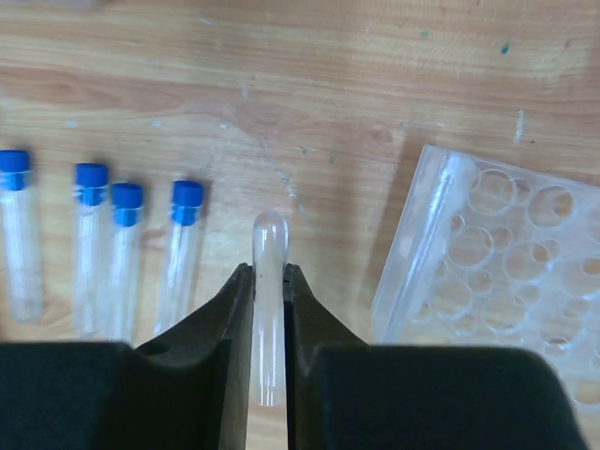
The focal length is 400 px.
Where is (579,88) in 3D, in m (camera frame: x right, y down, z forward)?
(0.101, -0.049, 0.147)

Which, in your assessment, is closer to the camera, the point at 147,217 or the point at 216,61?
the point at 216,61

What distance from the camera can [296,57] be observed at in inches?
6.10

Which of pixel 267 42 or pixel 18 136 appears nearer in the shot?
pixel 267 42

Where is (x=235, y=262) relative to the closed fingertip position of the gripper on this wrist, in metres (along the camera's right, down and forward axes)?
(-0.018, -0.002, 0.031)

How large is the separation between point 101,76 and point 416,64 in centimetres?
12.7

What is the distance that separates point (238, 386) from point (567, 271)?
0.141m

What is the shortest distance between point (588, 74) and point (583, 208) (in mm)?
49

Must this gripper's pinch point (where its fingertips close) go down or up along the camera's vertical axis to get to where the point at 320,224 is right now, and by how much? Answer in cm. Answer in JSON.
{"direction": "up", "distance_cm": 1.9}

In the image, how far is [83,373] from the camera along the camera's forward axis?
0.032 meters

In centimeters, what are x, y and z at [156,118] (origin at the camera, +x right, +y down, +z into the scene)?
(-6.1, -4.5, 16.7)

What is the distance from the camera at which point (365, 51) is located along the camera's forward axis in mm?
152

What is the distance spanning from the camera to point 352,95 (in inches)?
6.15

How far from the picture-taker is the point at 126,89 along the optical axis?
0.165 meters

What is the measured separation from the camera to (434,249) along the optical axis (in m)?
0.166

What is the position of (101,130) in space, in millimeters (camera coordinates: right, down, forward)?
(-86, -41, 171)

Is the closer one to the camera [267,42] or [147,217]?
[267,42]

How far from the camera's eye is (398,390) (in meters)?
0.032

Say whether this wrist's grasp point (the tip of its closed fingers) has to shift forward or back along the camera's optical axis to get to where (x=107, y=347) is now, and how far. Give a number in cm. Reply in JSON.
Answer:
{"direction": "back", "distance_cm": 11.4}

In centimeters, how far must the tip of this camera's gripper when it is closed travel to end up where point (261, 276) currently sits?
2.2

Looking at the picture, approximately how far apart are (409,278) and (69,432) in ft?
0.508

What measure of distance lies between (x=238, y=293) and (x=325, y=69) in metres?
0.094

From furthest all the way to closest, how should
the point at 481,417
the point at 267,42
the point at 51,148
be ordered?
the point at 51,148
the point at 267,42
the point at 481,417

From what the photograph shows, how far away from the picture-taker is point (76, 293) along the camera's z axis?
0.193 meters

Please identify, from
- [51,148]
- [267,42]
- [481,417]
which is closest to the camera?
[481,417]

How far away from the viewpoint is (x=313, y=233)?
0.564 ft
